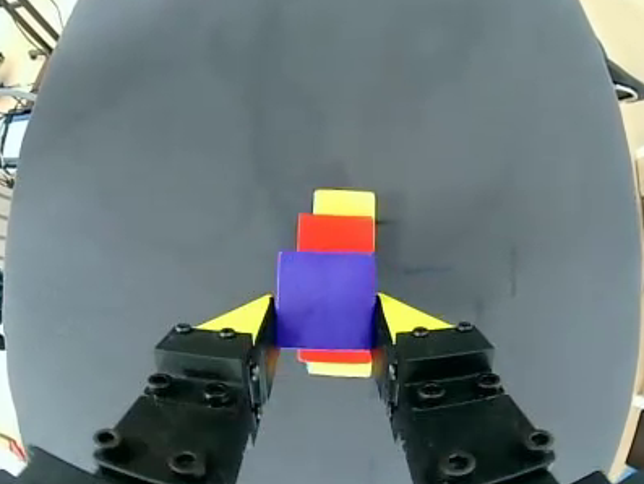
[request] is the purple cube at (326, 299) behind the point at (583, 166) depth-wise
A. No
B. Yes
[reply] A. No
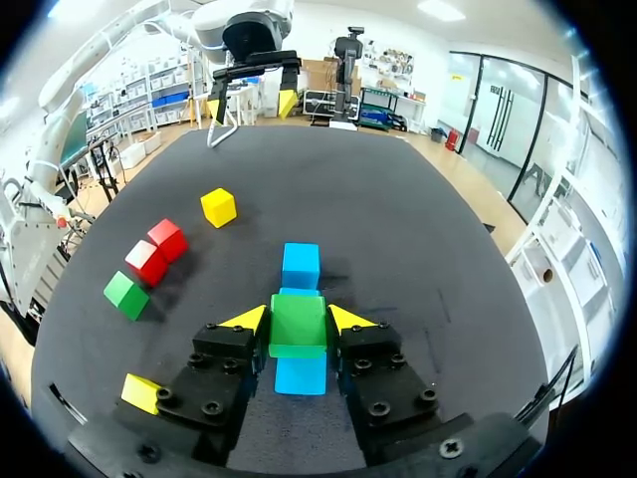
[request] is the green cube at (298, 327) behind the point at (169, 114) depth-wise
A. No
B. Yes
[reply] A. No
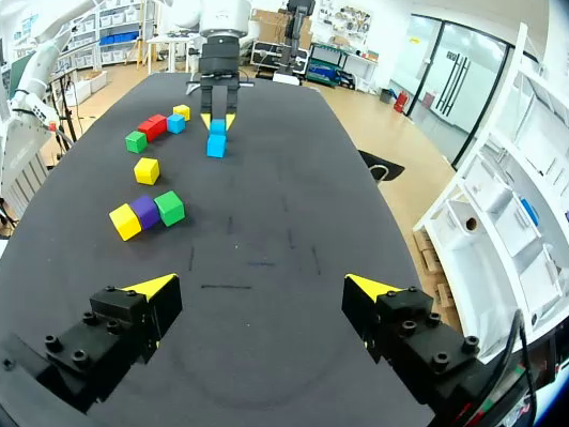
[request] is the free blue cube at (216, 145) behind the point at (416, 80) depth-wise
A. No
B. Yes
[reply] A. No
